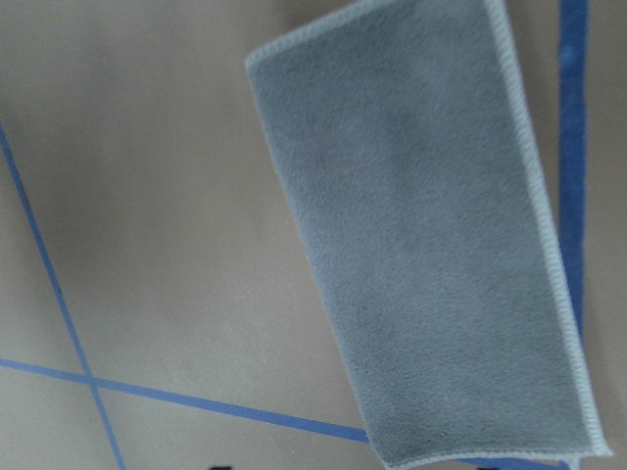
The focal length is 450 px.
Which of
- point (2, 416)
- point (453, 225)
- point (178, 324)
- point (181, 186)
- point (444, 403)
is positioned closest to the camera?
point (453, 225)

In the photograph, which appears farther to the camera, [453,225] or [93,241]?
[93,241]

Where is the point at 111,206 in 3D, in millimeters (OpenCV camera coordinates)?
(-155, -21, 345)

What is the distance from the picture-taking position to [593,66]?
0.598 ft

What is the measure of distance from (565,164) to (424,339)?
4.53 inches

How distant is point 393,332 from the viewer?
0.260 m

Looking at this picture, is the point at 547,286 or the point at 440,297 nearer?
the point at 547,286

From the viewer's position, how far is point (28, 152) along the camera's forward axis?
0.366m

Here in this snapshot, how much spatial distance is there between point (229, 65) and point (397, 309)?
168mm

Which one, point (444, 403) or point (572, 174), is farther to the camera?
point (444, 403)

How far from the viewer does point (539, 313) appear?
21.9cm

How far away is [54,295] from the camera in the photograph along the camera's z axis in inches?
16.62

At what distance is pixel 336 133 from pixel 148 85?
0.444 feet

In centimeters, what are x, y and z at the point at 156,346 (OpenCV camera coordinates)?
(-13.3, 9.5, 38.1)

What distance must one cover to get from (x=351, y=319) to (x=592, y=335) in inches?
4.90

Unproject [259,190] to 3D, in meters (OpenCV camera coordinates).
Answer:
(-0.034, -0.026, 0.278)

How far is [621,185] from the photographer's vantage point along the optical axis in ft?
0.623

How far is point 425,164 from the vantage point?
0.724 feet

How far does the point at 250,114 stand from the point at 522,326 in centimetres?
18.6

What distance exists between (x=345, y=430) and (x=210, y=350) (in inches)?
4.68

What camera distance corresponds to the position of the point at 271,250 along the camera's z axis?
11.41 inches

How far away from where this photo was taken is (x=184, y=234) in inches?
12.61

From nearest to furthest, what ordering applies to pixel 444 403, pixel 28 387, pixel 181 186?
pixel 444 403, pixel 181 186, pixel 28 387
